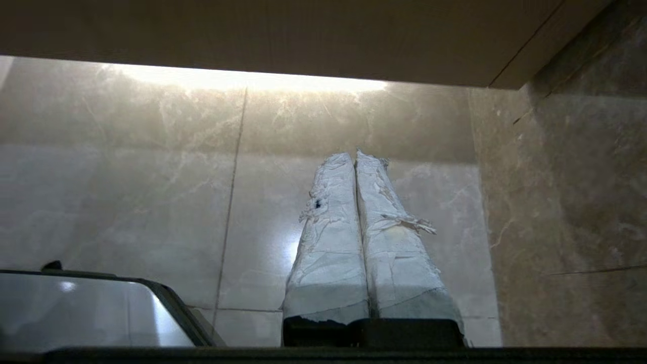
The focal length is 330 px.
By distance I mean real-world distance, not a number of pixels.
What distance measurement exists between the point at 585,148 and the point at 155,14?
66.4 centimetres

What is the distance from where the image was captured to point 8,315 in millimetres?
393

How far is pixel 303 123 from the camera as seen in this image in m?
0.792

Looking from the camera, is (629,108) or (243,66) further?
(243,66)

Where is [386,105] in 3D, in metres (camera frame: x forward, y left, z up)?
(0.826, -0.151, 0.199)

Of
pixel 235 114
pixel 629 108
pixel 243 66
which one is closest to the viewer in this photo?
pixel 629 108

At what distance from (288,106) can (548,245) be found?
61.1cm

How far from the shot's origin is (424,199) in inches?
29.28

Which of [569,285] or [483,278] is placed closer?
[569,285]

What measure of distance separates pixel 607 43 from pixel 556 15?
0.266 ft

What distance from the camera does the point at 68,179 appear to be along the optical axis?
2.298 ft

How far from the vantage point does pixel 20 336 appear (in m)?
0.387

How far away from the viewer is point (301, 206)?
72.3 centimetres

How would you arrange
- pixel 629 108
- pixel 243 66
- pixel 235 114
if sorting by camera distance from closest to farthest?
pixel 629 108 → pixel 243 66 → pixel 235 114

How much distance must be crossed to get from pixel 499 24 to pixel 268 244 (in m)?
0.564

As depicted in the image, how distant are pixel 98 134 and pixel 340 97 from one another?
0.577m

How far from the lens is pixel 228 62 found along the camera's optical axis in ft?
1.840

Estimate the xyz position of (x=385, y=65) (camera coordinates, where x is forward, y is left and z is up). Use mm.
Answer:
(561, -101, 205)

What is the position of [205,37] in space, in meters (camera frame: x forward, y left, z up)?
(0.506, 0.190, 0.230)

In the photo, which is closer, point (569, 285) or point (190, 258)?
point (569, 285)

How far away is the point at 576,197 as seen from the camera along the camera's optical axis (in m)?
0.497

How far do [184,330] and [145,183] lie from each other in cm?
41.6

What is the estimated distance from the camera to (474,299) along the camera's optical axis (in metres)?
0.677
